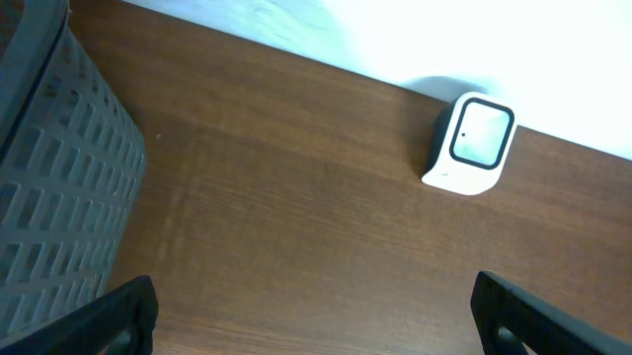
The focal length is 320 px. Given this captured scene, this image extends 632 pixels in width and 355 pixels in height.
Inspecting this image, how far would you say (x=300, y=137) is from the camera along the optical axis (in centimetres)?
47.3

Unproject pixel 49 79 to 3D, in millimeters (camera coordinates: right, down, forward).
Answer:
(-172, -64, 204)

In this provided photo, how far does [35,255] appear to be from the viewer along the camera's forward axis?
232 millimetres

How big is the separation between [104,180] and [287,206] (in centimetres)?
22.0

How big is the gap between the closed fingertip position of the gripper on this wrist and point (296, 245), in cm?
35.1

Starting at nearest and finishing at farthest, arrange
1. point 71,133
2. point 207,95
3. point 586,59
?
point 71,133 → point 586,59 → point 207,95

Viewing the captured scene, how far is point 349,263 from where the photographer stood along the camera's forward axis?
0.446 meters

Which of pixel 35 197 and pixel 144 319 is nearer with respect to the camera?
pixel 144 319

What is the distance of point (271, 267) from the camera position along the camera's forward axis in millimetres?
430

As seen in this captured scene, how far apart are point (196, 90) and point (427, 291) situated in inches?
17.35

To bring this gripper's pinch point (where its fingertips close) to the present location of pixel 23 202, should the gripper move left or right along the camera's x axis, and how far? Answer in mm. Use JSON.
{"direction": "left", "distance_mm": 190}

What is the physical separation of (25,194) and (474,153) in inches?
18.11

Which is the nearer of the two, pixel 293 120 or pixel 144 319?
pixel 144 319

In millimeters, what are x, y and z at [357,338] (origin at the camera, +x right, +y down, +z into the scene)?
(55, 213, 426)

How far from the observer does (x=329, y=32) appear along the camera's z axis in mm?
436

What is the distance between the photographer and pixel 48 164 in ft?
0.729

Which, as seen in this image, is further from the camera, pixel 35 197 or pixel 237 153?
pixel 237 153

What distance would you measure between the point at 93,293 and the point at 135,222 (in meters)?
0.094

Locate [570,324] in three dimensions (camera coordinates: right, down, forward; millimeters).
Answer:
(51, 29, 63)

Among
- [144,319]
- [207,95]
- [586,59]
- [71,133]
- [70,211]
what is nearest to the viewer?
[144,319]

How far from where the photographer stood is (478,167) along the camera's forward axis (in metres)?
0.428

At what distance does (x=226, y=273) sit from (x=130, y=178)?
0.168 metres

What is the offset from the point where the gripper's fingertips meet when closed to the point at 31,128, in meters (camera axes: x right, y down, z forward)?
(-0.177, -0.065, 0.102)

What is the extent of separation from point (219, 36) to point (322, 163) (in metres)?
0.251

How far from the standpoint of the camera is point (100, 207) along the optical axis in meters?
0.321

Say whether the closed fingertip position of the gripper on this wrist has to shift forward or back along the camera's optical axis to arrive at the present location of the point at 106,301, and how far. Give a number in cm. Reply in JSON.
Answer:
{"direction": "back", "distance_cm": 2.0}

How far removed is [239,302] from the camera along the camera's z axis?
415mm
